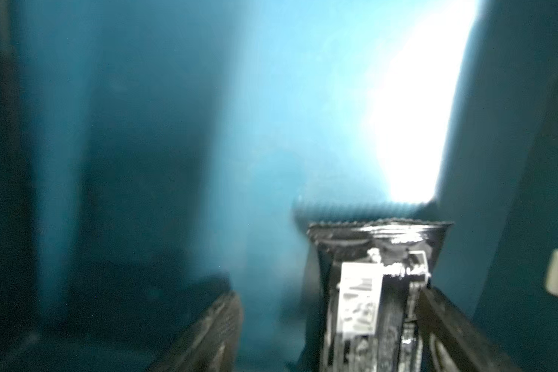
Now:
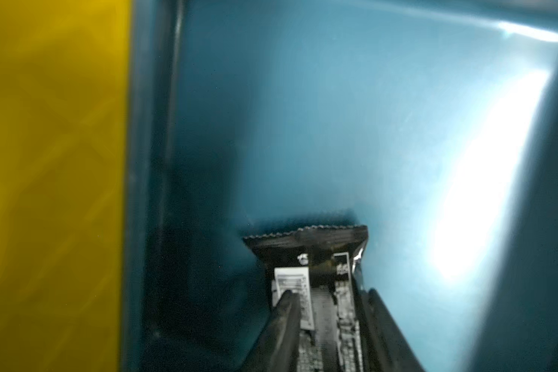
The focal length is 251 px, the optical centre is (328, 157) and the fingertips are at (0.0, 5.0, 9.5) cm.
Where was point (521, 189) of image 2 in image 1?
[458, 121]
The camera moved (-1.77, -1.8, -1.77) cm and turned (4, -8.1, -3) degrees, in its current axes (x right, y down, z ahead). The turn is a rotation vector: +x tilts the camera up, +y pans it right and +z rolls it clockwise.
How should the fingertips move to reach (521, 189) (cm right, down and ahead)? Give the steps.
In image 1: (458, 121)
Lens distortion: small, but non-square pixels can throw off triangulation
Estimated depth ≈ 10.1 cm
Right of the camera = (x − centre x) × depth / focal length = (521 − 328) × 10.1 / 251 = 7.8 cm
Down from the camera = (y − centre y) × depth / focal length = (189 − 157) × 10.1 / 251 = 1.3 cm
From the fingertips = (right, down, depth) − fingertips = (7.8, 1.3, 10.1) − (0.0, 5.0, 9.5) = (7.8, -3.7, 0.6) cm
Between the fingers? no
